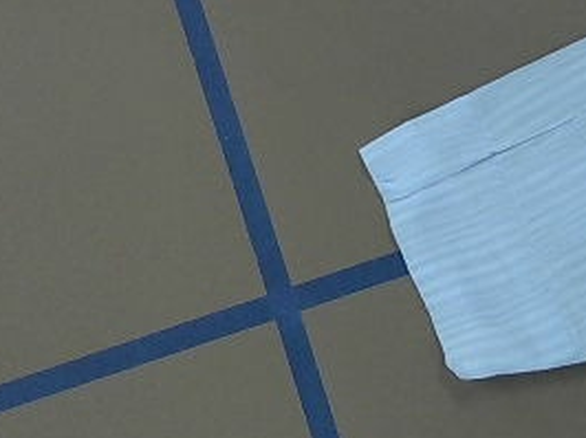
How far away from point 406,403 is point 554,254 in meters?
0.080

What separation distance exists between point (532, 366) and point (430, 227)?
0.065 meters

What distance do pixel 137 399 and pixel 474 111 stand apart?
0.556 ft

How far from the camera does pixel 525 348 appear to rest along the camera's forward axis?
1.260 ft

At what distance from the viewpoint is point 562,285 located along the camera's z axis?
1.262 ft

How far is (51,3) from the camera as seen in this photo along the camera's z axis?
0.416m

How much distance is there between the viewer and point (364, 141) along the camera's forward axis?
399 millimetres

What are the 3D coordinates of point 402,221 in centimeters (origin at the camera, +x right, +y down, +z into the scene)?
(4.2, 0.1, 39.4)

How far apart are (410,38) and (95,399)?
184mm

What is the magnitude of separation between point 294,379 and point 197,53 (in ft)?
0.435

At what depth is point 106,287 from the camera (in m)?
0.406

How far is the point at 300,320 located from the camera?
398mm

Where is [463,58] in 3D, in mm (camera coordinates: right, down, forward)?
(67, -63, 397)

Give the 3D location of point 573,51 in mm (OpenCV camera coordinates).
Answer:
(110, -66, 391)

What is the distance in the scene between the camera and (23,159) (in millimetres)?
413

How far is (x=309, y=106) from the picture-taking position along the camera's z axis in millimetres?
402

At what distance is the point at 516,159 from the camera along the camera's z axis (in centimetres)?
39.1

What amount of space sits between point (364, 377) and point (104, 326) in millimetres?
101
